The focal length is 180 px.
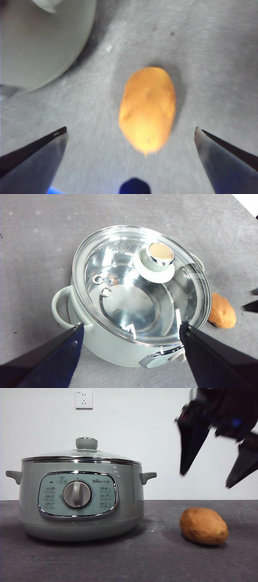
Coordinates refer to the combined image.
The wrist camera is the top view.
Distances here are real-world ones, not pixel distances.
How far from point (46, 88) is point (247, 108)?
10.70 inches

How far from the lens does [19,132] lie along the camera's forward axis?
280mm

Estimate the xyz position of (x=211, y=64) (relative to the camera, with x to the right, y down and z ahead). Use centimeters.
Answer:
(9.8, -4.0, 22.5)

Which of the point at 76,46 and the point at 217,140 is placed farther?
the point at 76,46

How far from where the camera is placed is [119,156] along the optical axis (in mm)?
246

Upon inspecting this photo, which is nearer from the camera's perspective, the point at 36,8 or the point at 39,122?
the point at 36,8

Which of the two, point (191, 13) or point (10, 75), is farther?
point (191, 13)

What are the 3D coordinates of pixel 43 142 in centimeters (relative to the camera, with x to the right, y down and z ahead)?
(-4.9, 2.6, 10.2)

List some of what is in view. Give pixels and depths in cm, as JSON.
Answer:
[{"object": "potato", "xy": [147, 109], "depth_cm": 18.3}]

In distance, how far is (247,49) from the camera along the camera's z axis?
21.7cm

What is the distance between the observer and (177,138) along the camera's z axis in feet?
0.758

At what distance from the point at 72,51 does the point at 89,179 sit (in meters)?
0.173

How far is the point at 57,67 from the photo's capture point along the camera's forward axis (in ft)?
0.704

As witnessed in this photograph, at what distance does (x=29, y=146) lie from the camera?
0.097 meters

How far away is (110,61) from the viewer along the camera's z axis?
0.253 meters

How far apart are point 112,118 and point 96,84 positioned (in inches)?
2.11

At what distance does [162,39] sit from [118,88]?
0.284 ft

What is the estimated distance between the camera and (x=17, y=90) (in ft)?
0.698
